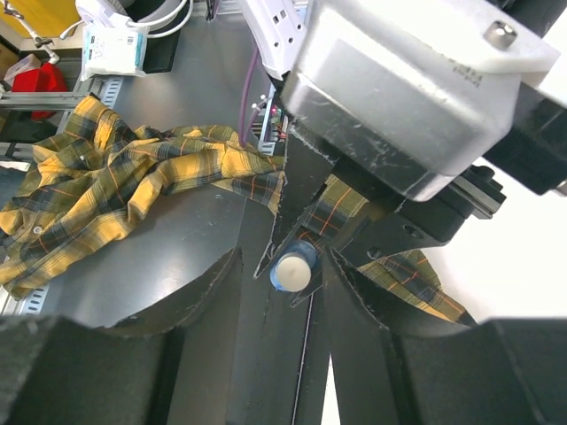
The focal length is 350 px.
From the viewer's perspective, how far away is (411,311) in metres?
0.08

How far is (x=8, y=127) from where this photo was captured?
760 mm

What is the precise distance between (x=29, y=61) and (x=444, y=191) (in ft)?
8.68

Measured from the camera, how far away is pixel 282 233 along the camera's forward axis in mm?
178

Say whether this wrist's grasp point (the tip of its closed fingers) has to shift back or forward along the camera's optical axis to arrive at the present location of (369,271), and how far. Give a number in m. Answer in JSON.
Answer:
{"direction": "forward", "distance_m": 0.295}

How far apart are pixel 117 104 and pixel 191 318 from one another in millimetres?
744

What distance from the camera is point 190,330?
0.242 ft

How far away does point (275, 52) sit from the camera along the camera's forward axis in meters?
0.41

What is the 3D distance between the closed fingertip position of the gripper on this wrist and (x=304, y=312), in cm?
35.9

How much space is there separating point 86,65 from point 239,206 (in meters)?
0.45

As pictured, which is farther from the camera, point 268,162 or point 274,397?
point 268,162

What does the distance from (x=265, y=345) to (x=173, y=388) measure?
44.5 cm

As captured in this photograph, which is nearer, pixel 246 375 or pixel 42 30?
pixel 246 375

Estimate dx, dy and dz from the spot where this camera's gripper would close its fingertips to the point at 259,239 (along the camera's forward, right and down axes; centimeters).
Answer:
(38.3, -3.8, 1.7)

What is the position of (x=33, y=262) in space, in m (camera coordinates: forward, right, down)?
(0.541, -0.398, 0.072)

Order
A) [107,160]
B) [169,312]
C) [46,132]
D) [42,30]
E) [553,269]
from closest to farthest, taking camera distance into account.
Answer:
[169,312] < [553,269] < [107,160] < [46,132] < [42,30]

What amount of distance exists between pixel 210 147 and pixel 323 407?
1.320 feet

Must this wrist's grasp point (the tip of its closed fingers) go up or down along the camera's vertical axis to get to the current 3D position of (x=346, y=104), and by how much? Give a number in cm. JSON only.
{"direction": "up", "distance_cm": 3.9}

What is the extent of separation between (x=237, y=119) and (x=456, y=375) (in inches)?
24.01

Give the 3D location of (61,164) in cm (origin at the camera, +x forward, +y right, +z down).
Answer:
(58.7, -38.2, -9.0)

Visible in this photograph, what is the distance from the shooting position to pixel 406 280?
0.43 meters

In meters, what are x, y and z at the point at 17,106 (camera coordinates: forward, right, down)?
(0.748, -0.585, -0.241)

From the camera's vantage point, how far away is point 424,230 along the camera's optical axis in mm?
122

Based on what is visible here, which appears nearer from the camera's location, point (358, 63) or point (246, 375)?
point (358, 63)

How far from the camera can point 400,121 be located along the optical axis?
2.51 inches

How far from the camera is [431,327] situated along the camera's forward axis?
2.73 inches

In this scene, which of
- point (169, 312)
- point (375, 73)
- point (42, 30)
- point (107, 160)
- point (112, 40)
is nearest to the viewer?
point (375, 73)
